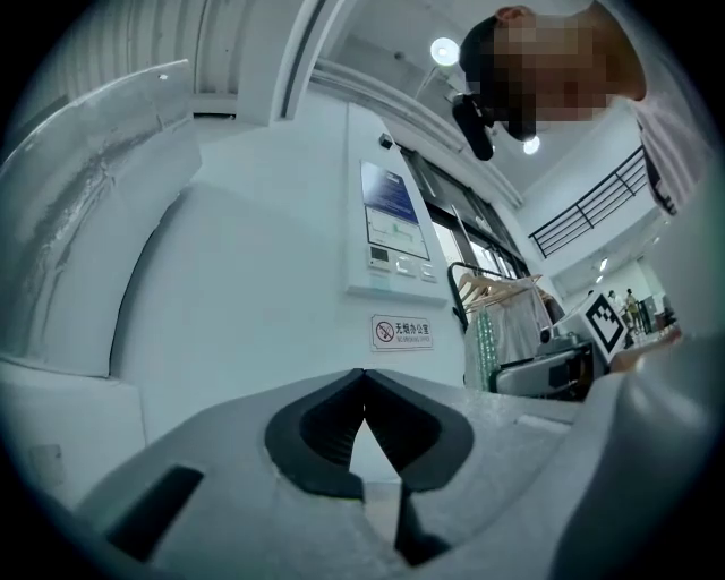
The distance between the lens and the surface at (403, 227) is 73 centimeters.
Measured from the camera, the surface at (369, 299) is 54 centimeters away.
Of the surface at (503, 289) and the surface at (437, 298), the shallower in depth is the surface at (437, 298).
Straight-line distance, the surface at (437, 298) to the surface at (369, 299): 28 centimeters.
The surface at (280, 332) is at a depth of 39 centimeters.
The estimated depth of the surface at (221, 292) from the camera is 36 centimeters.
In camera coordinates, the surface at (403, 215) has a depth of 77 centimeters.
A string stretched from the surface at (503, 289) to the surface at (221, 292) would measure 114 centimeters.
